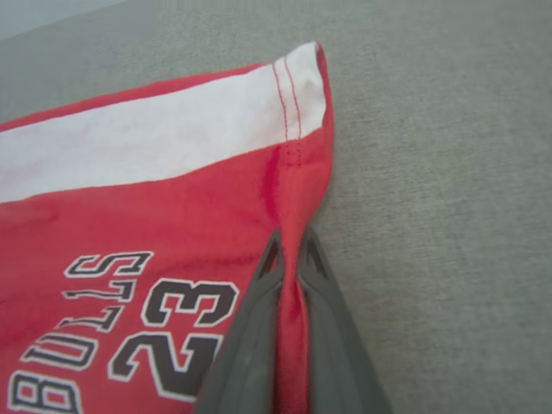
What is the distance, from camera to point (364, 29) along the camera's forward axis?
0.16m

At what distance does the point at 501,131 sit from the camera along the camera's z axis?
0.358ft

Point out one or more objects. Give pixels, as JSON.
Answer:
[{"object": "garment", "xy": [108, 219]}]

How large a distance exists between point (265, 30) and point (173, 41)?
0.07m

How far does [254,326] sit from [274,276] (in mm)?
17

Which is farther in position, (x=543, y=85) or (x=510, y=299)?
(x=543, y=85)

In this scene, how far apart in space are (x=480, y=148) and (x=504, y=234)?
3.8 cm

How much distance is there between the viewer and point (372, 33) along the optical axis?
0.519 ft

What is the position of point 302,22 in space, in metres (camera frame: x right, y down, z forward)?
(0.017, -0.114, 0.179)

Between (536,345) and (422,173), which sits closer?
(536,345)

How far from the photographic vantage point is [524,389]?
7.0 centimetres

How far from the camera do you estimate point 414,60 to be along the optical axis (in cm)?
14.0

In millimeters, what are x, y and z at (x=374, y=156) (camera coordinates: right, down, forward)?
(42, -22, 117)

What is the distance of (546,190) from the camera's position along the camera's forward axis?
0.308 feet

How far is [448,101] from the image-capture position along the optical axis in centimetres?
12.3

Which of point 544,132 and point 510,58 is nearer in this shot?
point 544,132

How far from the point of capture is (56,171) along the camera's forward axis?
15.5cm

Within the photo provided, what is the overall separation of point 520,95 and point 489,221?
6.7 centimetres
